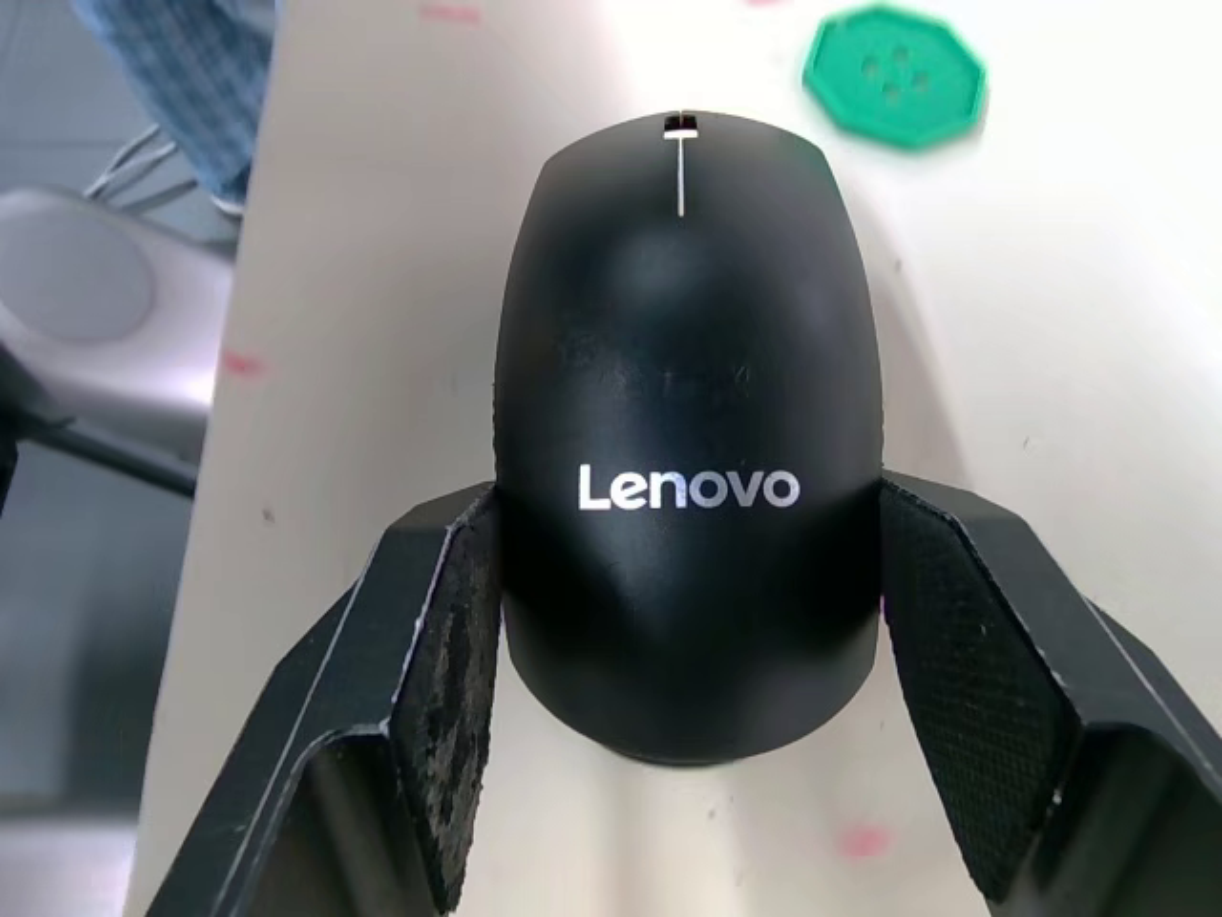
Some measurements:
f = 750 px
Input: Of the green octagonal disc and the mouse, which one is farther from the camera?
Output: The green octagonal disc is deeper.
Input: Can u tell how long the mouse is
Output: I make the mouse about 3.6 inches.
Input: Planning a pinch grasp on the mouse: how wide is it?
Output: I'd put it at 2.0 inches.
